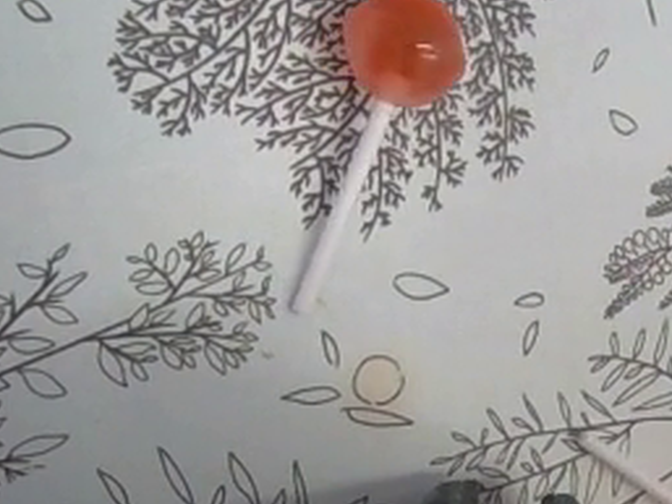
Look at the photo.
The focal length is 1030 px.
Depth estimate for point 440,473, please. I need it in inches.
Depth: 5.8 in.

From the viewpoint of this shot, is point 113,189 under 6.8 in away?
yes

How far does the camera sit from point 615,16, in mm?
I'd estimate 148 mm.

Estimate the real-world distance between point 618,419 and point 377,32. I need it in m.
About 0.072 m apart.

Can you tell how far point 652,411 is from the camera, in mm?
I'd estimate 159 mm.

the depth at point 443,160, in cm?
Maybe 14.1 cm.

